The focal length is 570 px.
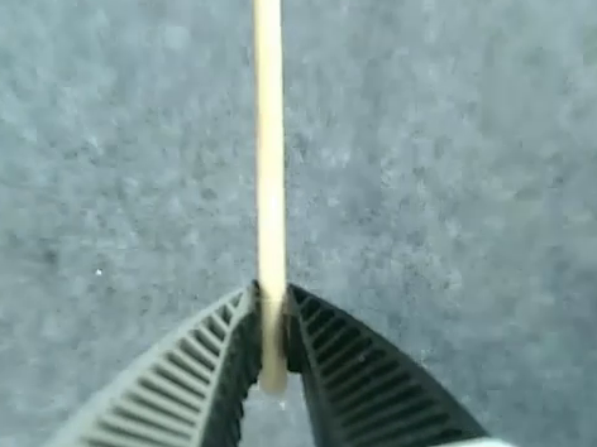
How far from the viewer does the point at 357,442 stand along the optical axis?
8.3cm

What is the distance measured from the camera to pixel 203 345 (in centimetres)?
10.7

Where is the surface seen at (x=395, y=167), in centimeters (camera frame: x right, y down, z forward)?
(3.1, -1.8, 18.0)

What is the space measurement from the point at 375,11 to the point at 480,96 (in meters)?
0.044

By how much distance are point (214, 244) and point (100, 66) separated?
0.239 feet

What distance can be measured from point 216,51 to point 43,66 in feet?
0.199

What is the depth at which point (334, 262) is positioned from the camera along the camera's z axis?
0.582ft

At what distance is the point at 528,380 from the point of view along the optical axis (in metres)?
0.167

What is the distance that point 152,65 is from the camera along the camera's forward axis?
0.193 m

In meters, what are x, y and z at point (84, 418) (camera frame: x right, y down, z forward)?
(-0.032, 0.029, 0.087)

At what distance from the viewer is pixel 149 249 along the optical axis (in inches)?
7.32

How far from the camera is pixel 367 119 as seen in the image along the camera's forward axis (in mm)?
183

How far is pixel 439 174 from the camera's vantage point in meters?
0.179

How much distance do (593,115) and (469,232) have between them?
57 millimetres

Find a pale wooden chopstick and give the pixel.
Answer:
[267,95]

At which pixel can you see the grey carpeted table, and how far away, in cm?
(524, 157), 17.9 cm
